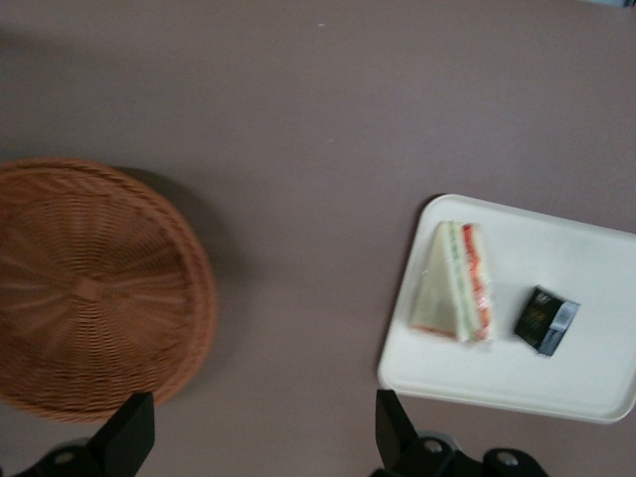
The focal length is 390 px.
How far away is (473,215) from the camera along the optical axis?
47.0 cm

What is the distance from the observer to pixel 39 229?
417mm

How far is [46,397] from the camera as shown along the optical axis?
0.43 m

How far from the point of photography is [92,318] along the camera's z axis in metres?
0.44

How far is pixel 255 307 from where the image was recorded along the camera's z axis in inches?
18.58

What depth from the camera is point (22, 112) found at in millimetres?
402

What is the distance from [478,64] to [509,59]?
0.04m

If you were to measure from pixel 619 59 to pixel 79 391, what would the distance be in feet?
2.41

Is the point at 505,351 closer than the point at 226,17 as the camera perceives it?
No

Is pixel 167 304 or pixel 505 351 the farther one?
pixel 505 351

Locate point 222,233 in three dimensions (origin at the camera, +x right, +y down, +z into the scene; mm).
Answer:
(-115, -12, 448)

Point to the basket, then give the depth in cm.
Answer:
(89, 288), 43.6 cm

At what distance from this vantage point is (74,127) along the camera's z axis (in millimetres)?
409

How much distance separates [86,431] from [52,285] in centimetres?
20.3

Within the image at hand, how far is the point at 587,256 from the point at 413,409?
0.30 metres

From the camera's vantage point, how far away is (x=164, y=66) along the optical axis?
404 mm

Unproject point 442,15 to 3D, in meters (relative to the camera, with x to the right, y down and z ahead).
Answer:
(0.133, -0.249, 0.418)

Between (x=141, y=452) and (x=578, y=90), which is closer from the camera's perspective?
(x=141, y=452)
